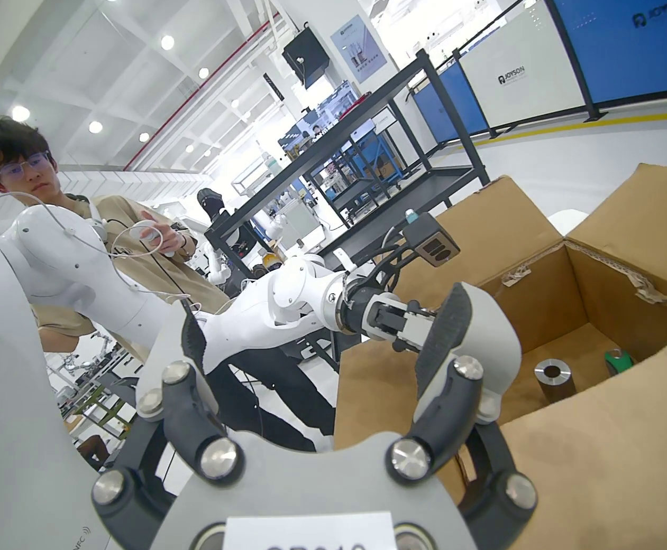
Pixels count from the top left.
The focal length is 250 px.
| larger camera distance the point at x=537, y=315 or the point at x=587, y=278 | the point at x=537, y=315 |
| depth order the point at x=494, y=380 vs the point at x=501, y=190 - farther | the point at x=501, y=190 |
| Distance (the point at x=536, y=330, the point at x=597, y=278) | 0.122 meters |
| camera range to the point at x=536, y=330 | 0.385 meters |
| the point at x=327, y=276 range from camera | 0.336 meters |
